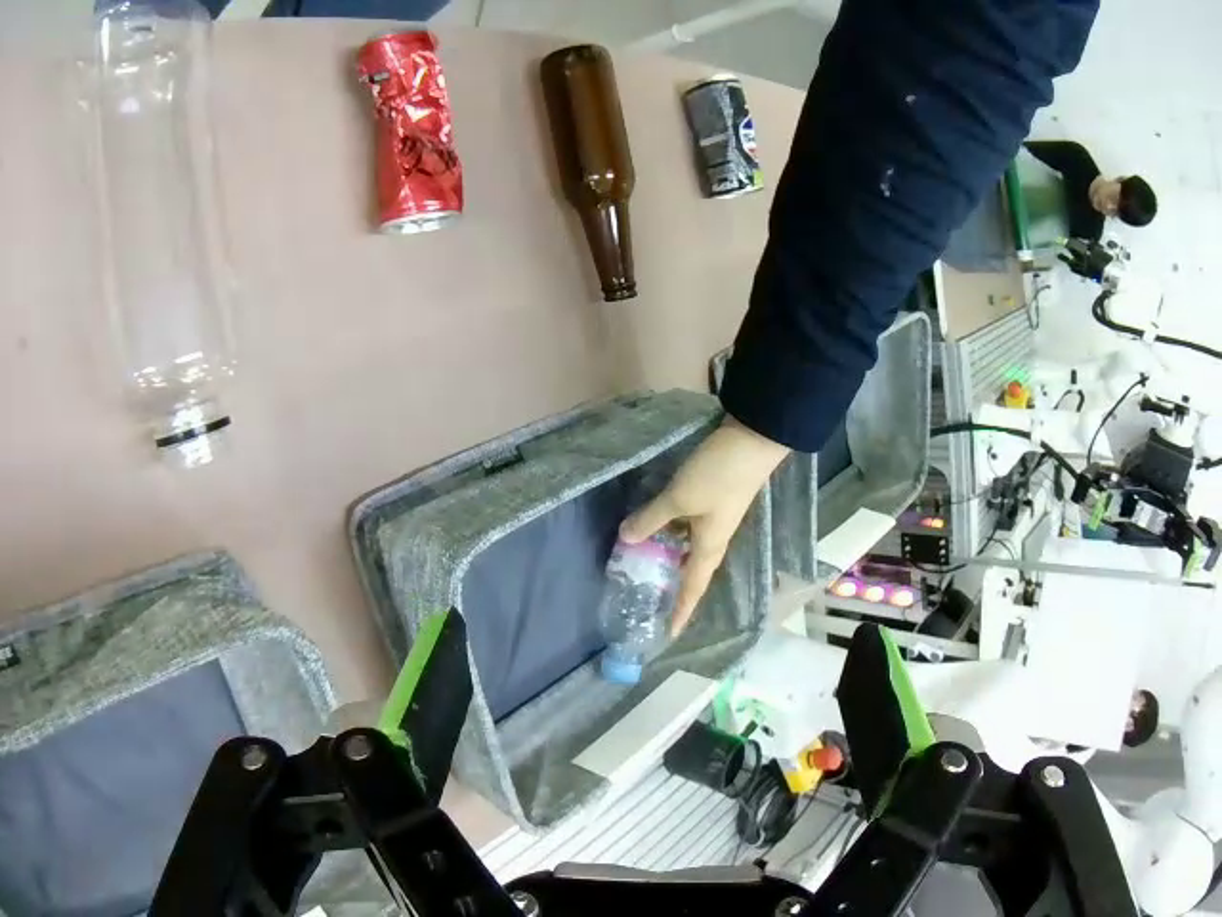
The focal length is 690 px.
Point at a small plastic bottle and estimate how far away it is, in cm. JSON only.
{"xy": [642, 572], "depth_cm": 50.5}
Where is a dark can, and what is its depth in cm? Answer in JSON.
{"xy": [715, 104], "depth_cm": 55.4}
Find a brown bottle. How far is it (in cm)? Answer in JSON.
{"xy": [579, 75], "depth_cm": 44.8}
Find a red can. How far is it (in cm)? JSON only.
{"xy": [396, 65], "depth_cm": 35.0}
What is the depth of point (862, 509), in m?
0.763
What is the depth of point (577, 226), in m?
0.509
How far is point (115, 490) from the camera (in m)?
0.301
